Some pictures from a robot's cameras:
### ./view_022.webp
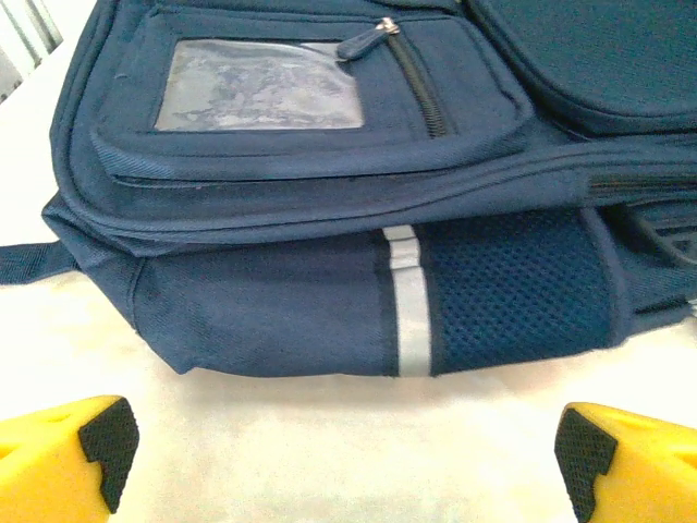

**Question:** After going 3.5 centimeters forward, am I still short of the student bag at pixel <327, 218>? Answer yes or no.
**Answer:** yes

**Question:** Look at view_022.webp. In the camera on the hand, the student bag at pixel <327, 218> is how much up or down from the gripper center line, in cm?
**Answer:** 2.5 up

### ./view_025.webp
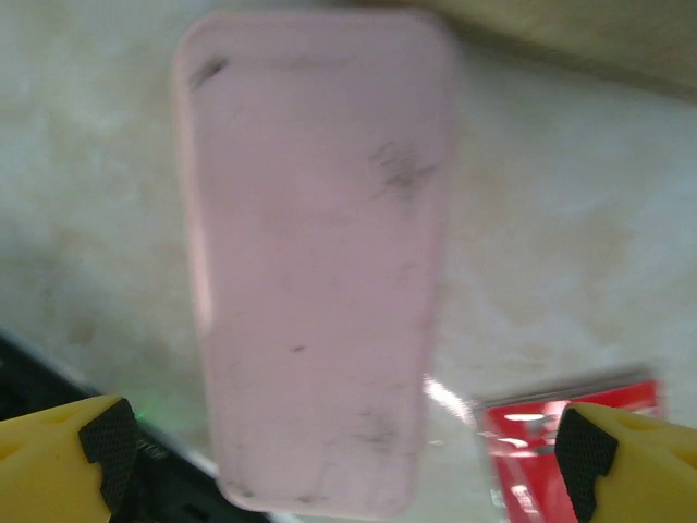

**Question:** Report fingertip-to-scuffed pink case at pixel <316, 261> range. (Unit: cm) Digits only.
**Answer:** 6.9

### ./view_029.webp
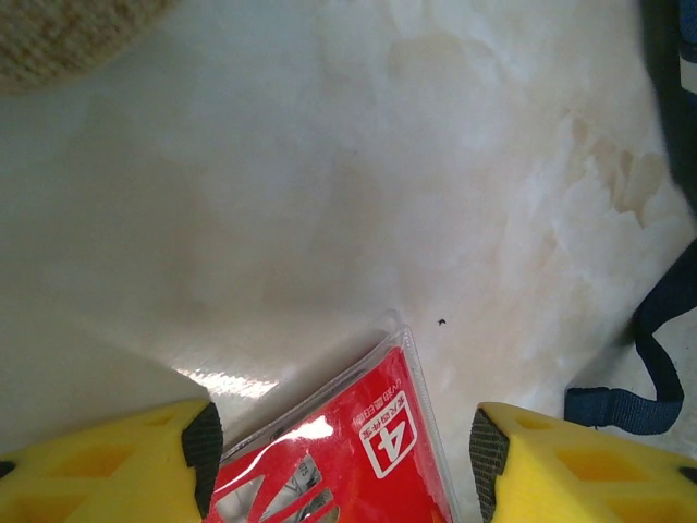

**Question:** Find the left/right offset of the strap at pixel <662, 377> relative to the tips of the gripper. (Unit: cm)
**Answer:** 13.7 right

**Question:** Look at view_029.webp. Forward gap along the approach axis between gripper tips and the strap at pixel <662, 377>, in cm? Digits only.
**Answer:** 7.4

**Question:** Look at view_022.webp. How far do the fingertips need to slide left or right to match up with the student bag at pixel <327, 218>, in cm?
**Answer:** 0.6 left

